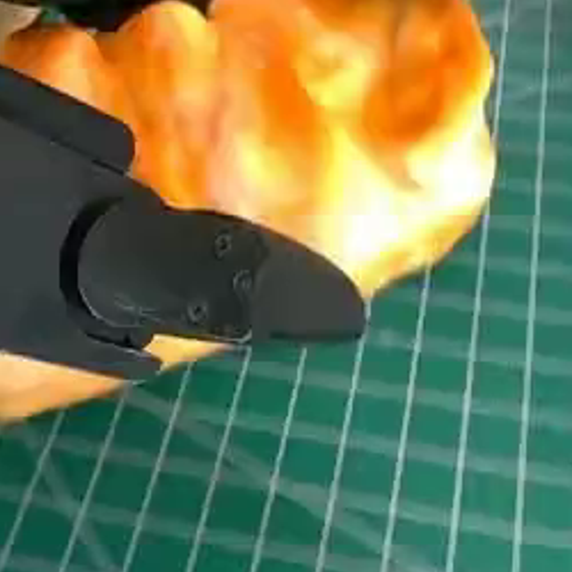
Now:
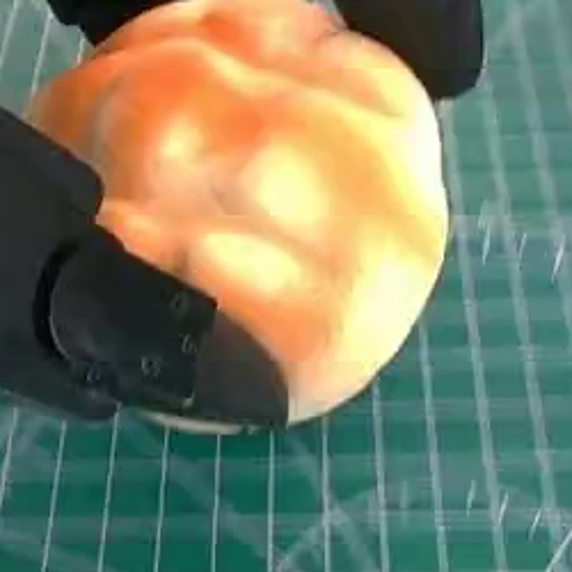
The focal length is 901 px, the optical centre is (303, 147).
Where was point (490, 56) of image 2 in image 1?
out of view
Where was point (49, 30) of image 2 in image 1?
out of view
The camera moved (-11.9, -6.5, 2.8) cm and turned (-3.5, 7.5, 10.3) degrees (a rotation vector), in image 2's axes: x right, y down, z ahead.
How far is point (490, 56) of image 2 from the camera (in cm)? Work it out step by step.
In image 1: out of view, so can't triangulate
Depth by eye ≈ 21.6 cm
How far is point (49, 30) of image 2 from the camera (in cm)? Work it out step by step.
In image 1: out of view, so can't triangulate
Depth by eye ≈ 22.6 cm
